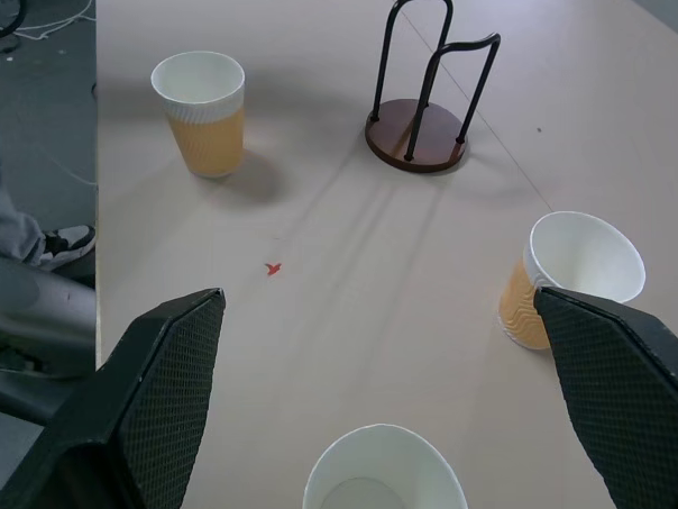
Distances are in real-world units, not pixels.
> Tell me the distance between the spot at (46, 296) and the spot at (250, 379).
32.6 cm.
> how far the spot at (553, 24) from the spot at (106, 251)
67.9 cm.
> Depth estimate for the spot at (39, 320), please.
46.8 cm.
